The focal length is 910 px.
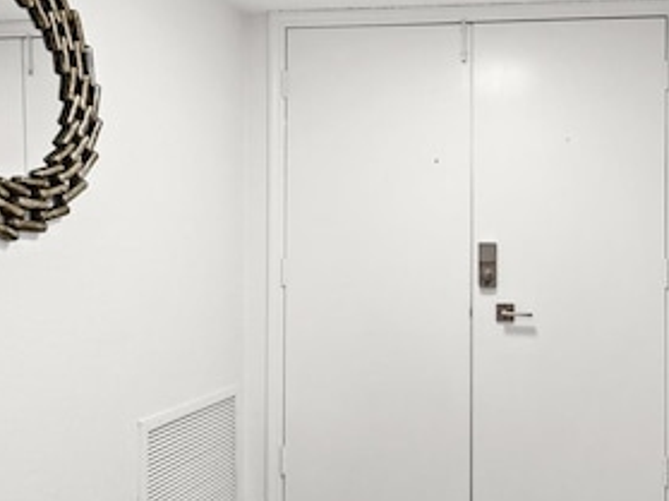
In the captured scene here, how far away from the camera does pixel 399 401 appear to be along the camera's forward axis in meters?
3.79

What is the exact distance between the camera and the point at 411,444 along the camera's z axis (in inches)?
149

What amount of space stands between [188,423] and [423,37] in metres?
1.79

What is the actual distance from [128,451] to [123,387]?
0.21 meters

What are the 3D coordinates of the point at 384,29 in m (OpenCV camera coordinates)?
(0.22, -0.91, 3.81)

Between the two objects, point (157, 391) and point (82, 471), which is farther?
point (157, 391)

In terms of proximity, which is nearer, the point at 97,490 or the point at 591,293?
the point at 97,490

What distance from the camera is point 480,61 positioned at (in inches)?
146

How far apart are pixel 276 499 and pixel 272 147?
1495 mm

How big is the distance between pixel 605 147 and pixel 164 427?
1.99m

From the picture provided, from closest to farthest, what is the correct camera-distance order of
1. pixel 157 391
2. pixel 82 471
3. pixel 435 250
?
pixel 82 471, pixel 157 391, pixel 435 250

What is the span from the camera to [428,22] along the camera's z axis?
3.76 meters

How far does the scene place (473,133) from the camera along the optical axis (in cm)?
372

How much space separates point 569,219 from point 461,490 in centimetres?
120

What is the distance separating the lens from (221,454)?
12.1 feet

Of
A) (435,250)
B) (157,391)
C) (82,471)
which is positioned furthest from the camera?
(435,250)

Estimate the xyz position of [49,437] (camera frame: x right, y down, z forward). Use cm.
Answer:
(-74, 49, 249)

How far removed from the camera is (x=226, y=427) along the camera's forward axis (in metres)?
3.74

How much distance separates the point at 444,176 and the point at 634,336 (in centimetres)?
101

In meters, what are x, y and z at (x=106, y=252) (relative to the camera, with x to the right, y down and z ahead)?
(-0.66, 0.01, 2.80)

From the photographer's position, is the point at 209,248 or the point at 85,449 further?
the point at 209,248

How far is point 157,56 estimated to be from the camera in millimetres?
3133

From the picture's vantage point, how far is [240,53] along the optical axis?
3930 mm
